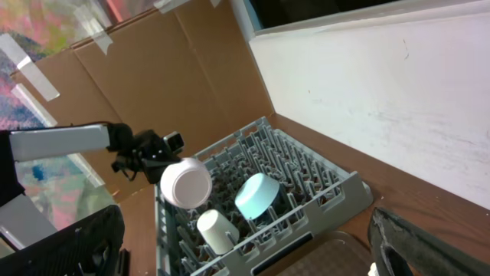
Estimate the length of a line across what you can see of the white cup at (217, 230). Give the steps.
Physical size ~ 6.5 cm
Opposite edges: (206, 240), (229, 221)
Size in pixels = sqrt((229 - 206)**2 + (240 - 221)**2) = 30 px
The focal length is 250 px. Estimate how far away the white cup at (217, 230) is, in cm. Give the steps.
Depth = focal length * physical size / size in pixels = 250 * 6.5 / 30 = 54.2 cm
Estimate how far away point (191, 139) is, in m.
1.08
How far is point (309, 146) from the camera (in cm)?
85.3
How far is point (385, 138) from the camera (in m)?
0.60
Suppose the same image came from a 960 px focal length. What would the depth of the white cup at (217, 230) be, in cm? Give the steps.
Depth = focal length * physical size / size in pixels = 960 * 6.5 / 30 = 208.0 cm
